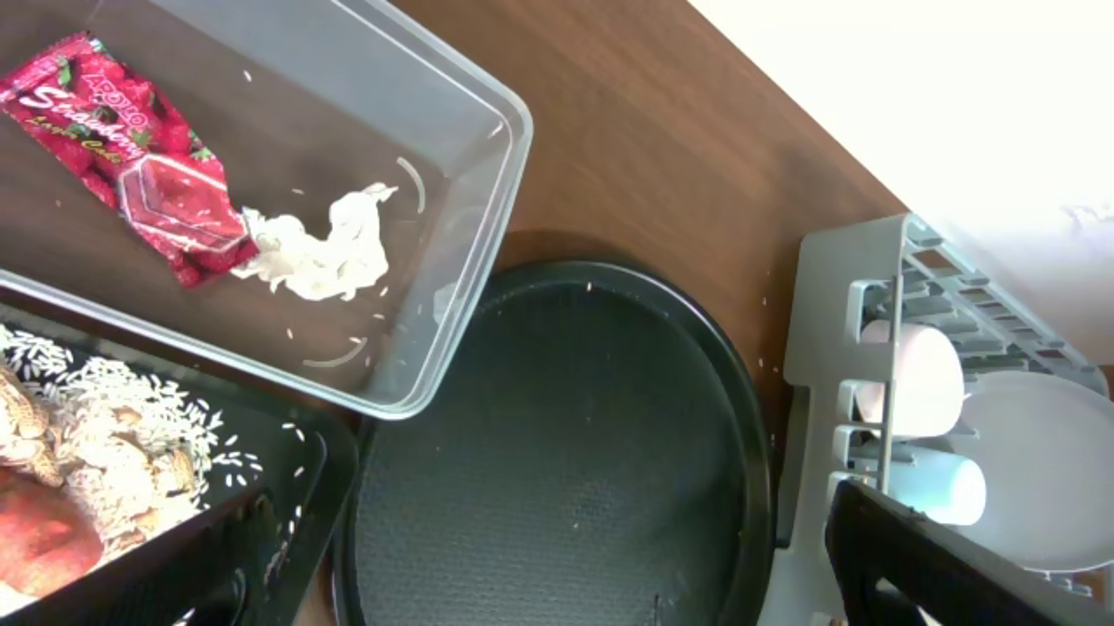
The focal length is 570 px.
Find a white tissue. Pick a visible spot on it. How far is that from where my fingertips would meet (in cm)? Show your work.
Where the fingertips would meet: pixel (552, 514), depth ≈ 9.5 cm
White tissue: pixel (322, 253), depth ≈ 31.4 cm
Ahead = object depth − fingertip depth = 31.4 − 9.5 = 21.9 cm
Right of the fingertips ≈ -13.0 cm
Down from the fingertips ≈ -6.8 cm
Total distance = √(ahead² + right² + down²) = √(21.9² + (-13.0)² + (-6.8)²) = 26.4 cm
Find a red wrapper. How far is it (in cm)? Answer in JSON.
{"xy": [148, 166], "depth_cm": 28.2}
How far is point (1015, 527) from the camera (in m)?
0.523
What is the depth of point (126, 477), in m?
0.269
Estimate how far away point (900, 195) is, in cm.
69.8
